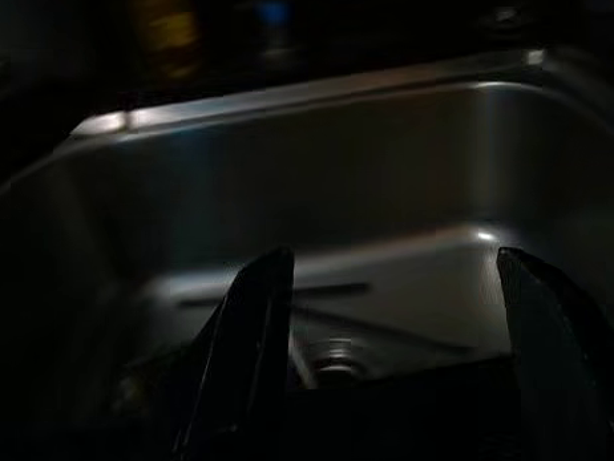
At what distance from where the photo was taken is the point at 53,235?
0.498 metres

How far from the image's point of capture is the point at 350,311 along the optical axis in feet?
1.741

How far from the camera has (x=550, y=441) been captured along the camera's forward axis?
0.082 m

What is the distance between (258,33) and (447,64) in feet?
0.666

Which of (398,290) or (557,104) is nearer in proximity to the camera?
(557,104)

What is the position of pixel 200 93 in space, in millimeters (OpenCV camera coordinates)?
(-102, -132, 515)

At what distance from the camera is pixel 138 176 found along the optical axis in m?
0.519

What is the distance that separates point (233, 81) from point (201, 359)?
0.468m

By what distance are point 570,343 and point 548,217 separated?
0.439 metres

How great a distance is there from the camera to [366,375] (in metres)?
0.479

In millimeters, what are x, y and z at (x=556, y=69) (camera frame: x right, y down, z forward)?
(226, -146, 462)

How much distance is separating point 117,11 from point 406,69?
0.290 m

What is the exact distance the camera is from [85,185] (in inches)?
20.06

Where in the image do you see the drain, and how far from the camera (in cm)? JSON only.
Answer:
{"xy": [334, 355], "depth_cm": 49.8}

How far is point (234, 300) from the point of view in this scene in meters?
0.091

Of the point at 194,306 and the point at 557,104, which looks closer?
the point at 557,104

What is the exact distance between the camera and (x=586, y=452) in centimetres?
7.1
